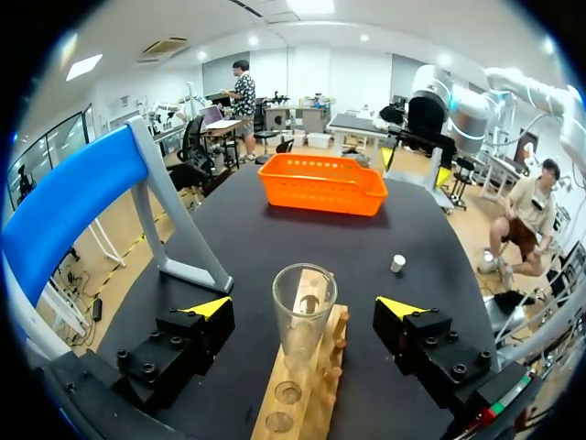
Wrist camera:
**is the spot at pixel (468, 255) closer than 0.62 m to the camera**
Nope

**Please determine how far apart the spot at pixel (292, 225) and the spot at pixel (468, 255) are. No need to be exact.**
1.9 m

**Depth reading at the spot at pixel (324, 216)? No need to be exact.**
0.4 m

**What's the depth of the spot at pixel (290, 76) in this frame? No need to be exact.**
3.9 m

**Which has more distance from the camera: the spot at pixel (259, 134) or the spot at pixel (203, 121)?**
The spot at pixel (259, 134)

